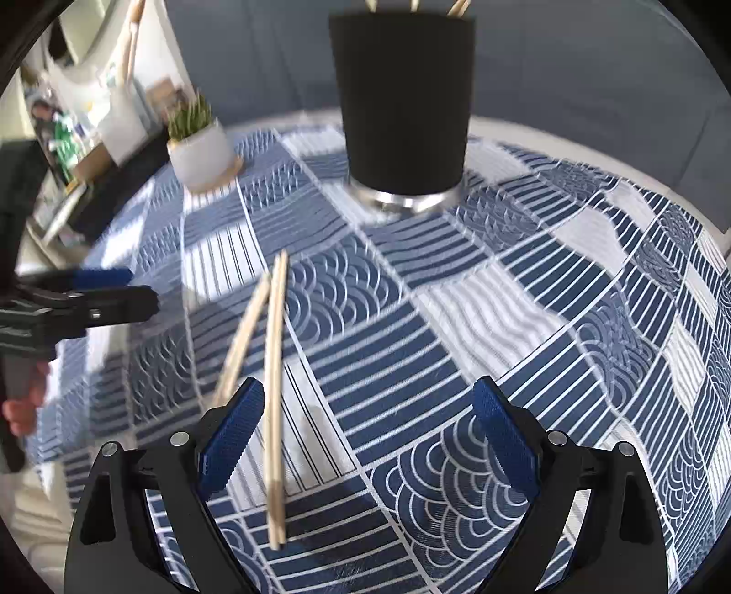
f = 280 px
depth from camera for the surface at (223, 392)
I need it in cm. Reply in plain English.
The surface at (223, 392) lies at roughly 15.2 cm from the camera.
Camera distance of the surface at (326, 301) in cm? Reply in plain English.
Relative to the camera, the surface at (326, 301) sits at a depth of 18.1 cm.
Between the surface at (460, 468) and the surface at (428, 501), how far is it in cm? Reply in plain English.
The straight-line distance between the surface at (428, 501) and the surface at (460, 468) is 2.3 cm.
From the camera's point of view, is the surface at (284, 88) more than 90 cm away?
nope
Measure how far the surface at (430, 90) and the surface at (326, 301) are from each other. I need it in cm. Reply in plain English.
In the real scene, the surface at (430, 90) and the surface at (326, 301) are separated by 15.6 cm, point to point.
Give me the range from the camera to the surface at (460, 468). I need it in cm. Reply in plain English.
From the look of it, the surface at (460, 468) is 12.0 cm from the camera.
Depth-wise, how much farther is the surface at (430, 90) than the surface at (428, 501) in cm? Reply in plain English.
The depth offset of the surface at (430, 90) relative to the surface at (428, 501) is 2.6 cm.
